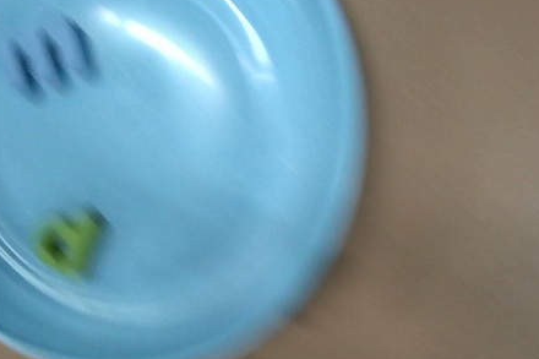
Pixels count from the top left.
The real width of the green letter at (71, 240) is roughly 0.026 m.
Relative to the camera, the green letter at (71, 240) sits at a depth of 0.198 m.
